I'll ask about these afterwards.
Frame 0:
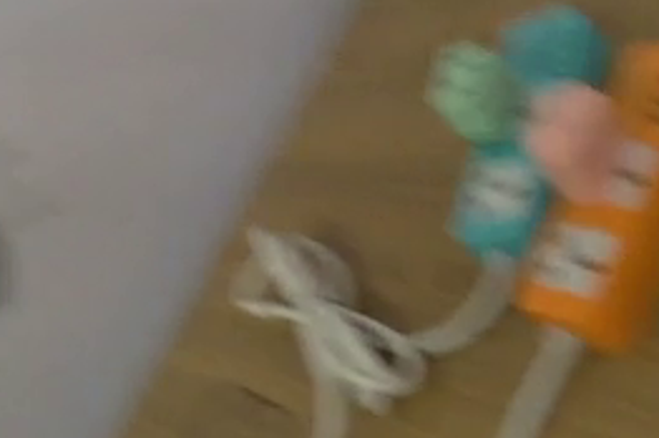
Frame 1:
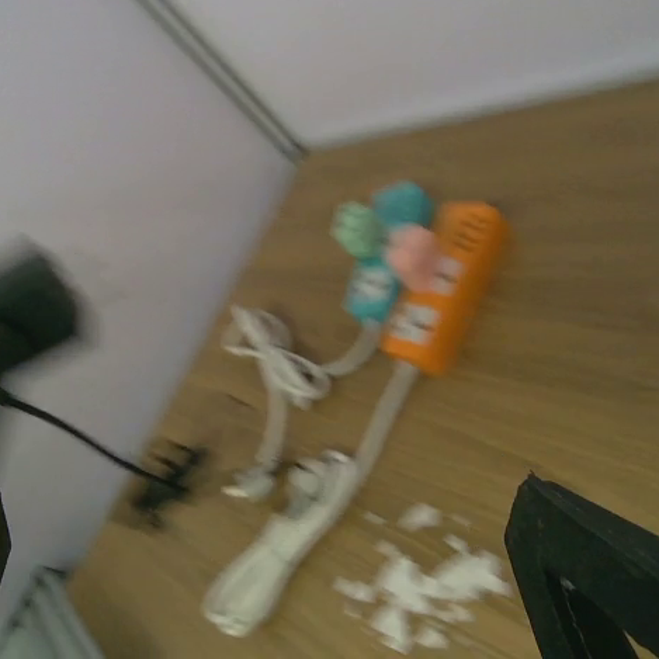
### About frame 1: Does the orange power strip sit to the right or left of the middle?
Right

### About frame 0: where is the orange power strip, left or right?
Right

